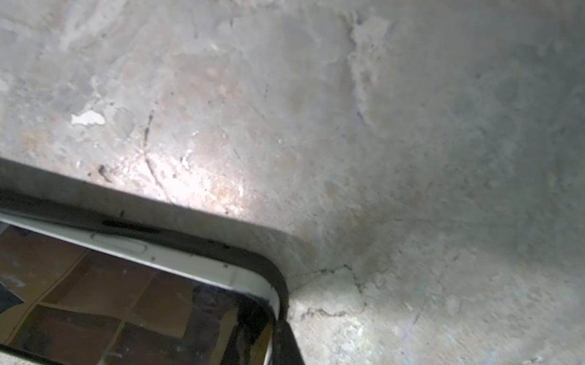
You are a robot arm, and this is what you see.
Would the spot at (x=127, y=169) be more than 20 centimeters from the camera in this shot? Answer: No
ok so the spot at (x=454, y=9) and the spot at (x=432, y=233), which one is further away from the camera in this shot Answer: spot at (x=432, y=233)
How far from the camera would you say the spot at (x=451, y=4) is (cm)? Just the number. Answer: 7.0
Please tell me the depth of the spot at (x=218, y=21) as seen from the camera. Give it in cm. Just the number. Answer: 7.4
